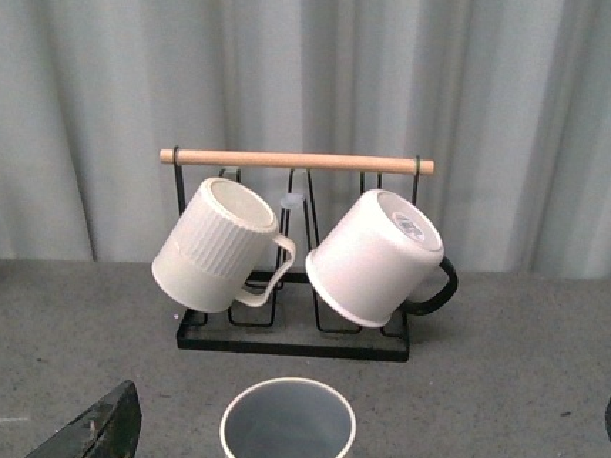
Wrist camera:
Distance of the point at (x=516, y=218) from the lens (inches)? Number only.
26.1

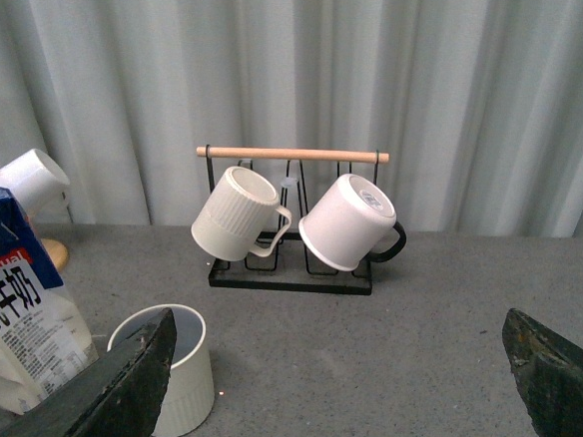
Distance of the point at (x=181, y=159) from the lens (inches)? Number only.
25.5

